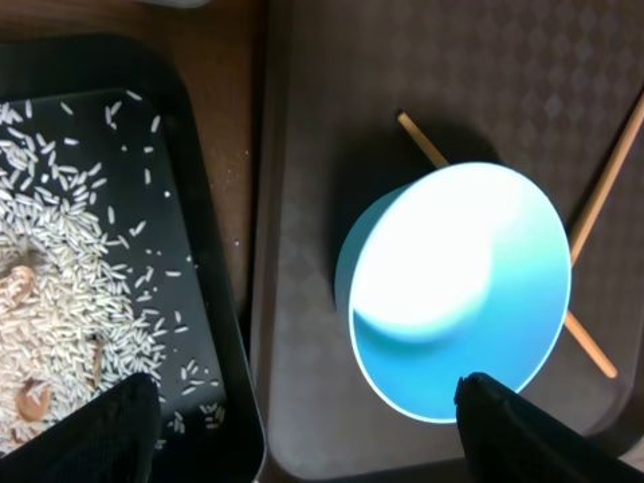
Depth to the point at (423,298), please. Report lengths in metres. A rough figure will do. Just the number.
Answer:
0.24
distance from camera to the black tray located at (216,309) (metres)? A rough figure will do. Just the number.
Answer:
0.20
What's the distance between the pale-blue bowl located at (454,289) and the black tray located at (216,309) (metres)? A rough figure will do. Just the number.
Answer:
0.13
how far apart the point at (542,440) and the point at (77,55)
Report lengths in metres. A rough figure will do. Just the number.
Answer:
0.17
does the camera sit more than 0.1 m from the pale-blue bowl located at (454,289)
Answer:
Yes.
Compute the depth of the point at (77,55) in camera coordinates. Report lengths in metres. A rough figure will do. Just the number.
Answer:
0.15
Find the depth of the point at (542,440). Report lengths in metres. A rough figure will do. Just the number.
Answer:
0.07
